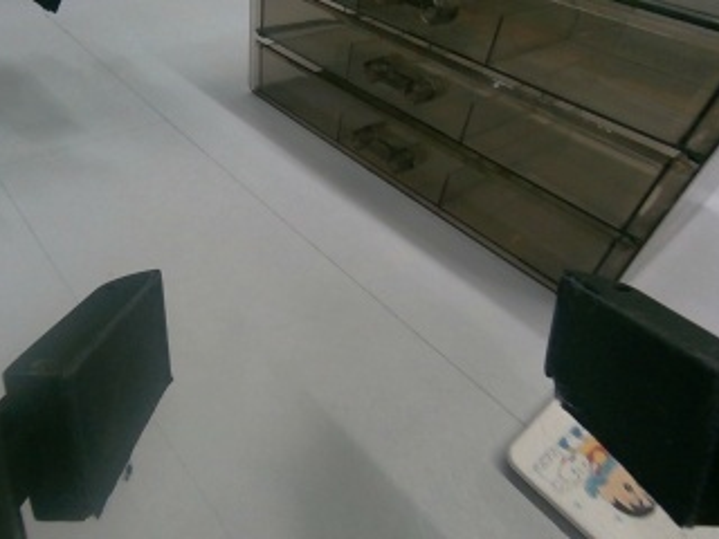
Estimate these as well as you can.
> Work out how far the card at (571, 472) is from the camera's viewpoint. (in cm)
14.7 cm
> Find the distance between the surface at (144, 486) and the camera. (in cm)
13.0 cm
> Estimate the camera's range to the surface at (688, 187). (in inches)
6.4 in
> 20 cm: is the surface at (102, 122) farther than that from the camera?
Yes
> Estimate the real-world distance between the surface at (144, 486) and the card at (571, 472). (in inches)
4.8 in
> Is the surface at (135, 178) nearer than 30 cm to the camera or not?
Yes
